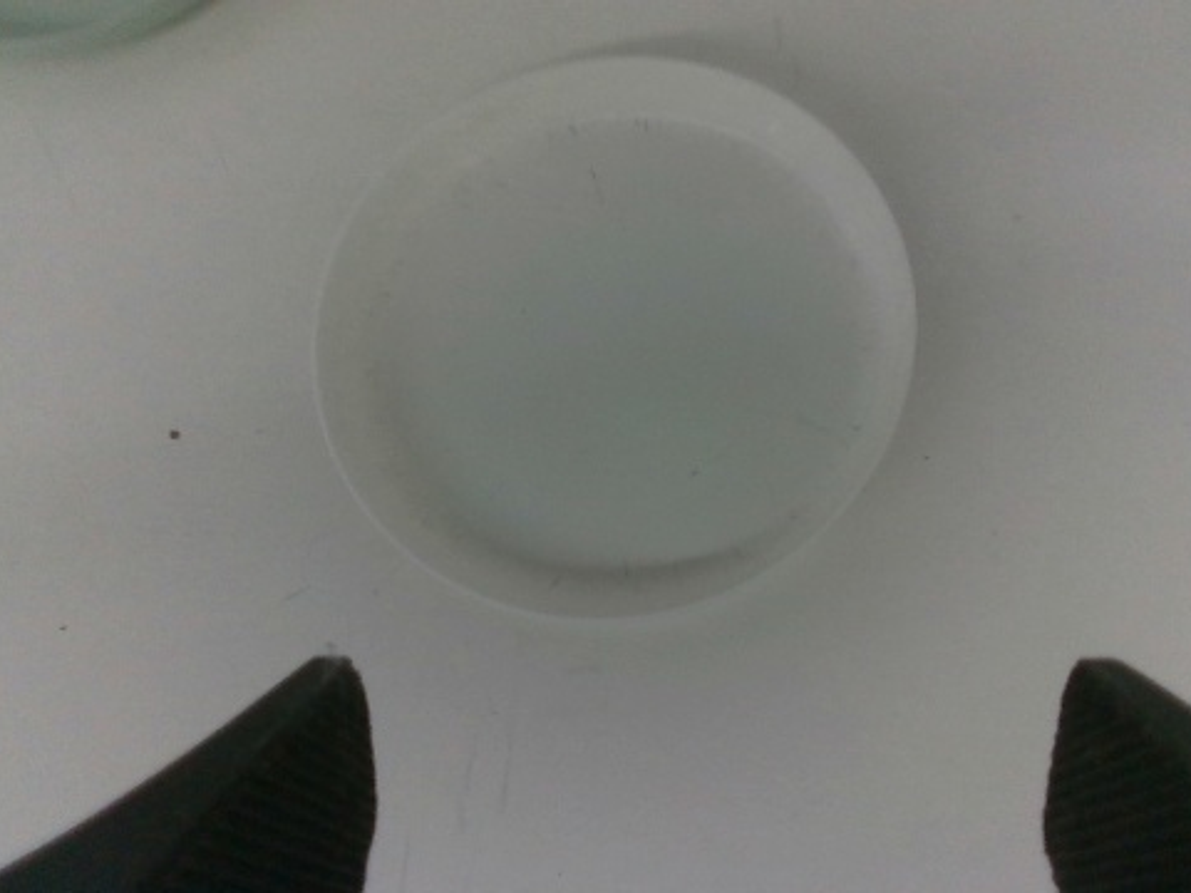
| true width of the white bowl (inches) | 7.7 |
